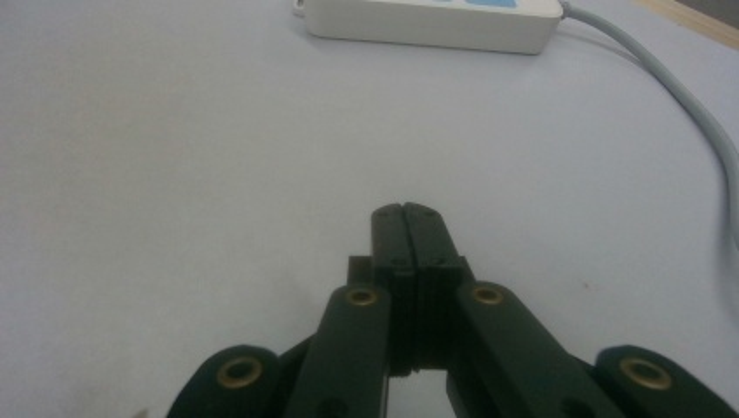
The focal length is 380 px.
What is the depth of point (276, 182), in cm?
18.3
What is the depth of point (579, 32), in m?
0.287
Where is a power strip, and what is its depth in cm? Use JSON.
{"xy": [490, 25], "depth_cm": 24.1}
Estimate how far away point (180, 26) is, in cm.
23.9
